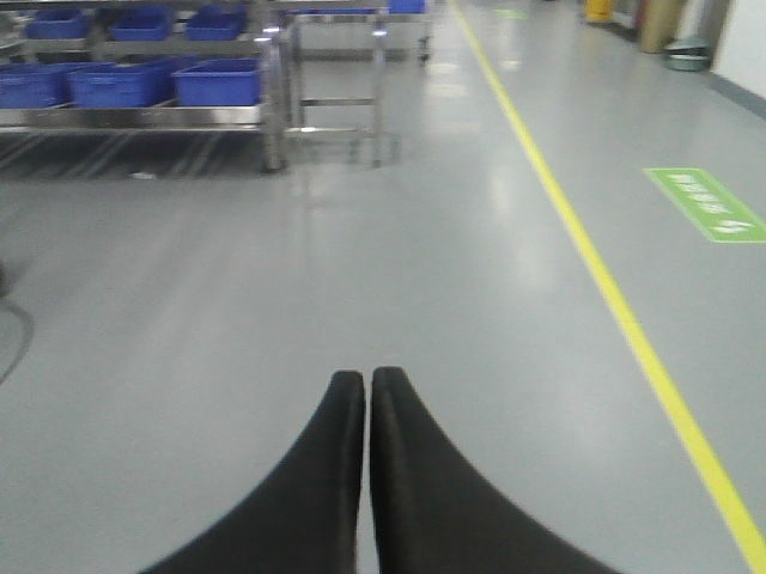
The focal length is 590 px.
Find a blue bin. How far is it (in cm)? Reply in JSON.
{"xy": [217, 83], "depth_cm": 257.9}
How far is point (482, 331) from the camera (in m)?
1.753
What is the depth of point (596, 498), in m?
1.251
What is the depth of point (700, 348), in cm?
168.0
